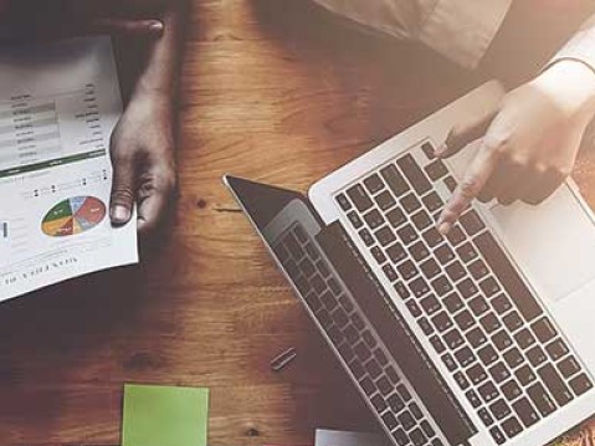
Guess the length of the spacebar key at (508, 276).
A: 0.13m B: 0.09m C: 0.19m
B
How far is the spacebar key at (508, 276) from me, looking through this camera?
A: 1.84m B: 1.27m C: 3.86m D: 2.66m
A
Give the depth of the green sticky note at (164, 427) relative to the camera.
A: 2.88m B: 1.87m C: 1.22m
B
